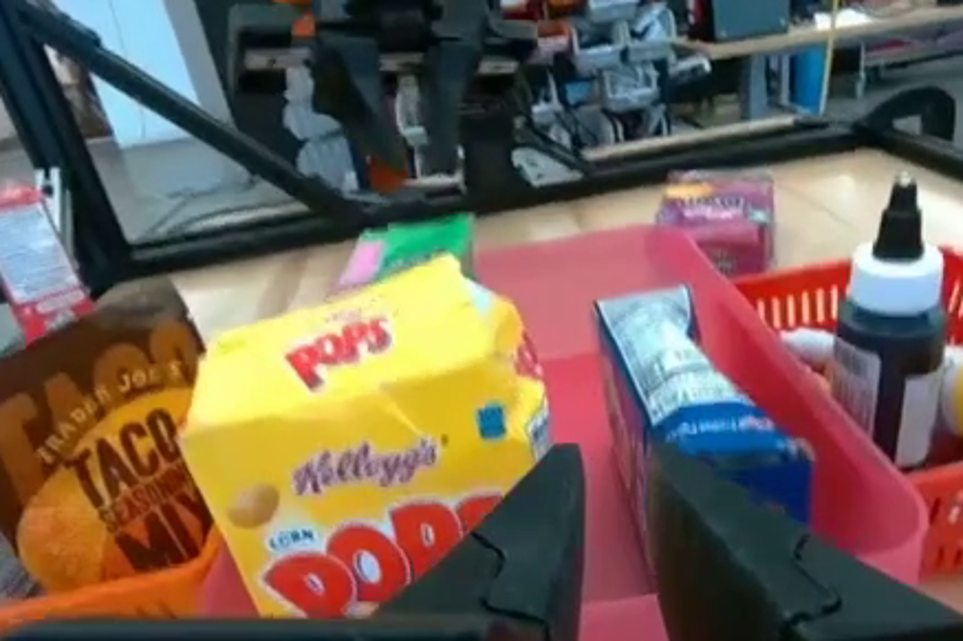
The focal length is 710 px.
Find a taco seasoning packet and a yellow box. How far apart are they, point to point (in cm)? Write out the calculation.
Taco seasoning packet: at (60, 419), depth ≈ 18.8 cm
Yellow box: at (364, 435), depth ≈ 13.7 cm
Gap in the image plane ≈ 9.4 cm
Depth gap = 18.8 - 13.7 = 5.1 cm
Straight-line distance = √(gap in the image plane² + depth gap²) = √(9.4² + 5.1²) = 10.7 cm
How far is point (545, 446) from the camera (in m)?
0.15
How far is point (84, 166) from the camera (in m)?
0.61
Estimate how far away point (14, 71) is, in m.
0.56
